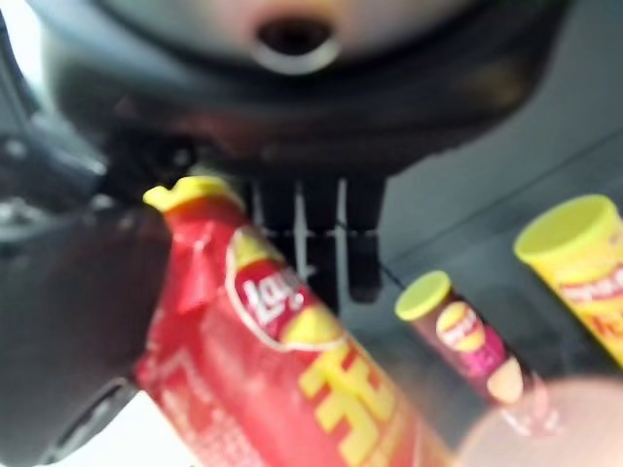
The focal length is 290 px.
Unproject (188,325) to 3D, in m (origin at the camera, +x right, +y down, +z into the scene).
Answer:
(-0.031, 0.021, 0.075)

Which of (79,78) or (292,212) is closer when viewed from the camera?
(79,78)

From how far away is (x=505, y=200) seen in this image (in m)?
0.326

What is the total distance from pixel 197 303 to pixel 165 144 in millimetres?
38

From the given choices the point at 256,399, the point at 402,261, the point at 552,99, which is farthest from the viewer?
the point at 402,261

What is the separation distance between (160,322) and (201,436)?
30mm

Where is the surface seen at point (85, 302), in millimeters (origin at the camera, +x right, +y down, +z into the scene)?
(-40, 10, 52)

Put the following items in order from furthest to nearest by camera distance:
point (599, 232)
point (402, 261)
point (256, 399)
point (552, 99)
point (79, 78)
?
1. point (402, 261)
2. point (552, 99)
3. point (599, 232)
4. point (256, 399)
5. point (79, 78)

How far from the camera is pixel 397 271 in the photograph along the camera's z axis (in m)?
0.467

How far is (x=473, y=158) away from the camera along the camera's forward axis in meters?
0.320

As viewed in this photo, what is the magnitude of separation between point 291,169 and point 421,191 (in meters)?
0.339

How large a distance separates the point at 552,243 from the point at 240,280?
0.245 m

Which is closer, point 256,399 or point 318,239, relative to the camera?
point 256,399

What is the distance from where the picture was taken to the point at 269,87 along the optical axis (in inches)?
1.93

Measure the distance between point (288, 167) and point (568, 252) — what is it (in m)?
0.233

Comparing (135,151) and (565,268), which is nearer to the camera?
(135,151)

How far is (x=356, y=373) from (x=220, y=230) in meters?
0.055

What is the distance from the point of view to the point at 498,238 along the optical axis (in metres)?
0.352

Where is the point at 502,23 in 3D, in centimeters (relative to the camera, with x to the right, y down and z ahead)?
(2.7, -3.1, 4.1)

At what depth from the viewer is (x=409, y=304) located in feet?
1.087

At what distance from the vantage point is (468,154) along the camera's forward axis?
0.321 m

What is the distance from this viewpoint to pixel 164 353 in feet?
0.245

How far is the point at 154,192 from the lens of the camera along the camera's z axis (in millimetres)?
64
